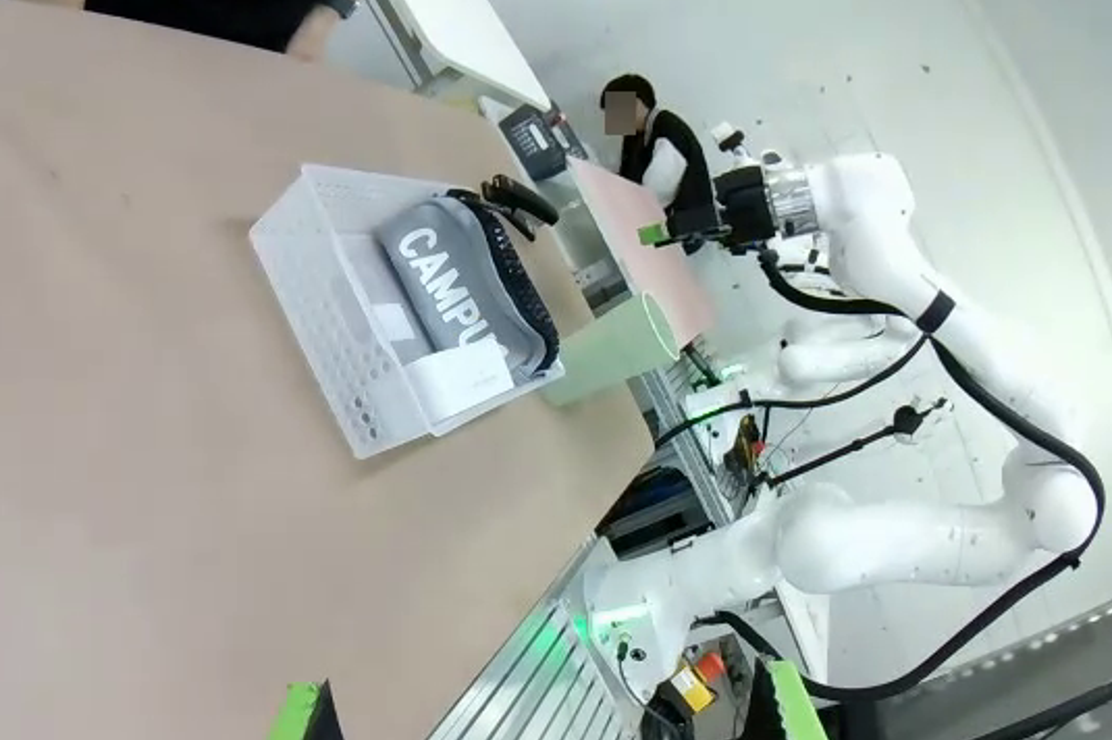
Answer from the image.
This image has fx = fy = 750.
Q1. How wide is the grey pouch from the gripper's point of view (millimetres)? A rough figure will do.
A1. 105 mm.

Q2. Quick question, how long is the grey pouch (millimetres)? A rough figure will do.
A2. 186 mm.

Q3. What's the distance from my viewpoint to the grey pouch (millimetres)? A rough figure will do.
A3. 697 mm.

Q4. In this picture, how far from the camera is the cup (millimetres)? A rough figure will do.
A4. 799 mm.

